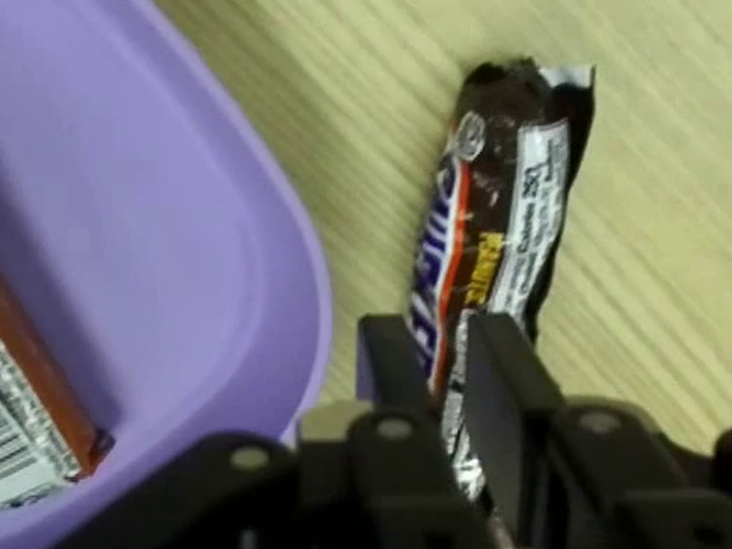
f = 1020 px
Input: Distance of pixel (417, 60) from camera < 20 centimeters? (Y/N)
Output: N.
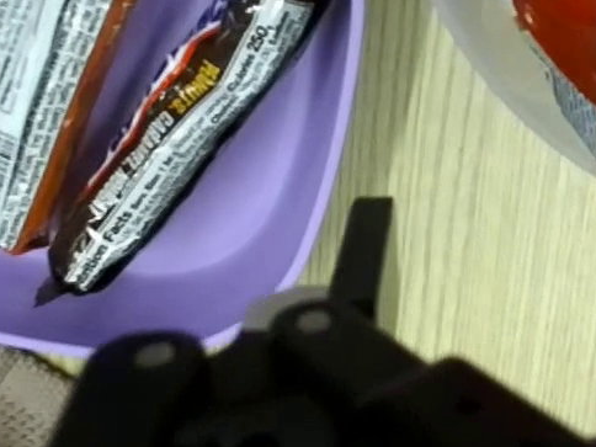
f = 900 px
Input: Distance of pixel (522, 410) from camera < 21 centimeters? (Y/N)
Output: Y.
